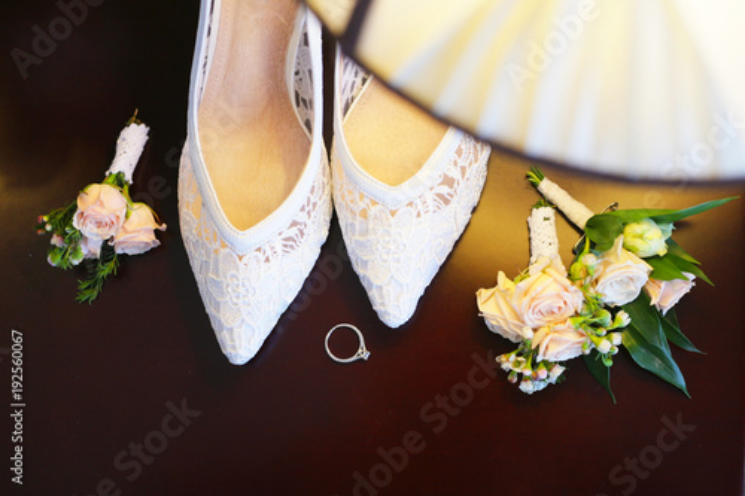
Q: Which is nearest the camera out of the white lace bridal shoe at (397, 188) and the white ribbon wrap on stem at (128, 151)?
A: The white lace bridal shoe
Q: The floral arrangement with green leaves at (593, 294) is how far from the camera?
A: Around 51.6 cm
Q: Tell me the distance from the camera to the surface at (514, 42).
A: Around 25.6 cm
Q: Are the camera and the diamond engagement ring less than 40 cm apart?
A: No
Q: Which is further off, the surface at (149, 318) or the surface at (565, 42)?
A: The surface at (149, 318)
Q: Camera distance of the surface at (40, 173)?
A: Around 60.9 cm
